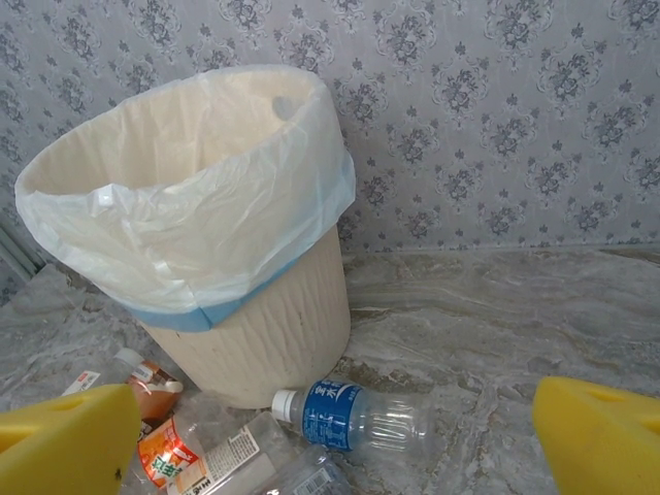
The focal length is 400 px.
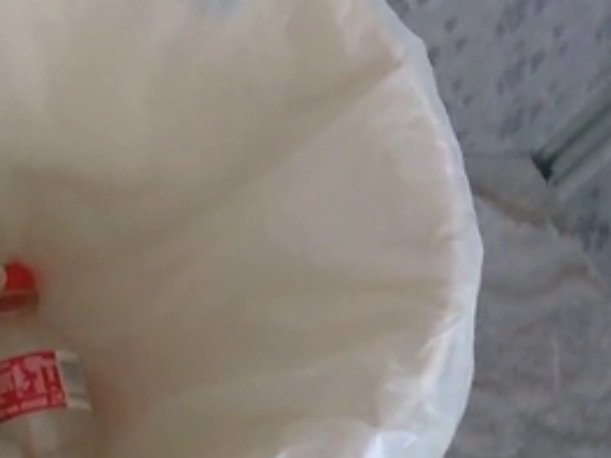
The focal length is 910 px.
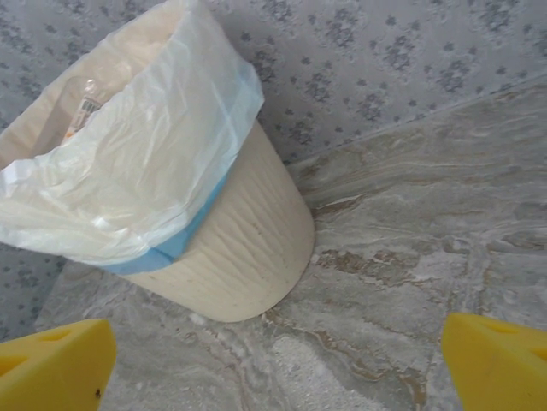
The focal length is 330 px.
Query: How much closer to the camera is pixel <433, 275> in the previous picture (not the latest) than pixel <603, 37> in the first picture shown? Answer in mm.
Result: 136 mm
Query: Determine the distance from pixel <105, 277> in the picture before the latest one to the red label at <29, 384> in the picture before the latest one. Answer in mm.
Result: ~66 mm
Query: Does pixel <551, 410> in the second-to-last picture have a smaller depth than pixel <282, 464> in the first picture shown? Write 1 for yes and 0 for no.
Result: 0
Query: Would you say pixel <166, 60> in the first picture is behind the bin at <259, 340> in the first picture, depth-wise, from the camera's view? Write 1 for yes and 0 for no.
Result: 1
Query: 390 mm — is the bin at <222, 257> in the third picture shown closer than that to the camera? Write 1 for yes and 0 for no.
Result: 1
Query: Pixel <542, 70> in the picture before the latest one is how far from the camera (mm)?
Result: ~767 mm
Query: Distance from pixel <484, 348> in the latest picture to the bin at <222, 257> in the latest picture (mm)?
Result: ~253 mm
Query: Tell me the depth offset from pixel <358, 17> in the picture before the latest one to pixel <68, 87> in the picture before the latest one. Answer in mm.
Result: ~78 mm
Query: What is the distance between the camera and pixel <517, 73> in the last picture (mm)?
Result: ~449 mm
